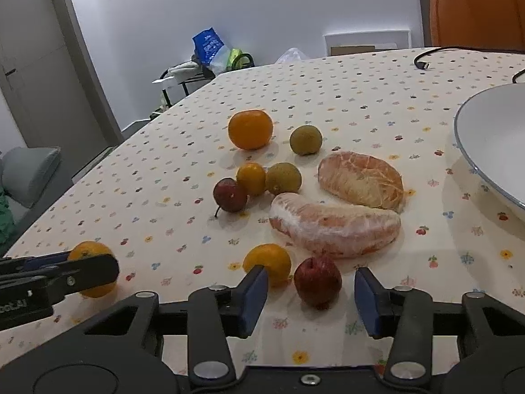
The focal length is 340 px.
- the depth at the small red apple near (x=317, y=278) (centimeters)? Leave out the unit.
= 16.1
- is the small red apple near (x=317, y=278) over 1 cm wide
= Yes
